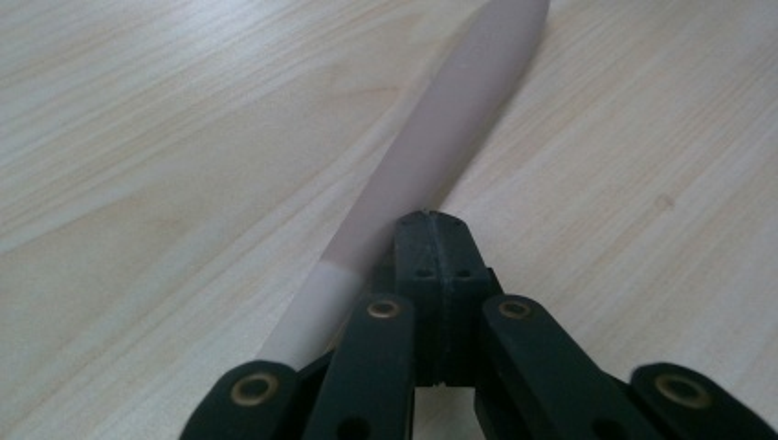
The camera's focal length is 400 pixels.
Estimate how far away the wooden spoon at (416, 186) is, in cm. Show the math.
Actual span ≈ 1.9 cm
Endpoints: (380, 164), (439, 201)
Span in pixels = √((439 - 380)² + (201 - 164)²) = 70 px
Distance = focal length · actual span / span in pixels = 400 · 1.9 / 70 = 10.9 cm
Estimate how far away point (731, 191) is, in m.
0.126
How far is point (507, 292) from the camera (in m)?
0.112
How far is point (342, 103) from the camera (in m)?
0.135
